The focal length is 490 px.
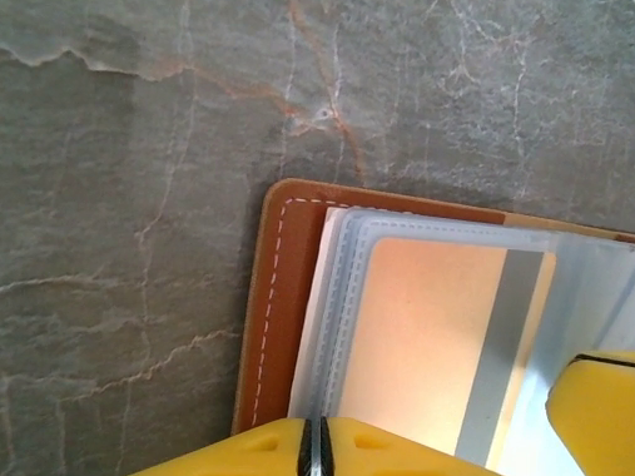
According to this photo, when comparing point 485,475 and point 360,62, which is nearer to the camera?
point 485,475

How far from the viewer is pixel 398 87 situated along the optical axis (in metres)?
0.095

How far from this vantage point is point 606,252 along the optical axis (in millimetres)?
124

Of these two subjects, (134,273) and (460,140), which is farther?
(460,140)

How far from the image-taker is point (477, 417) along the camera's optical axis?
0.379 feet

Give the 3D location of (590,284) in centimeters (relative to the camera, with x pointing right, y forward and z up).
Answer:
(6.9, 12.4, -1.2)

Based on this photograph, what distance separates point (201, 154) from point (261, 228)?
0.052 feet

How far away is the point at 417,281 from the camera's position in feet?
0.309

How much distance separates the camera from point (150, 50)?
72 mm

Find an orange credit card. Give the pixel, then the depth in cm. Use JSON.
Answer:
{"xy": [428, 332], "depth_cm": 9.9}

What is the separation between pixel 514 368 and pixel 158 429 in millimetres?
82

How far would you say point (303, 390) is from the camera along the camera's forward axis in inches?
3.57

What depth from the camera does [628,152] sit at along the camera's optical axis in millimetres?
136

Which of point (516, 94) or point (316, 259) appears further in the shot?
point (516, 94)

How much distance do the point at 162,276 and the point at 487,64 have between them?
7.8 centimetres

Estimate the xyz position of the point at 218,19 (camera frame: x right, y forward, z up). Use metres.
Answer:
(-0.015, 0.076, 0.033)

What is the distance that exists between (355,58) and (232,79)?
2.3 centimetres

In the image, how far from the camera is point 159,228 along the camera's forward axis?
0.259 feet
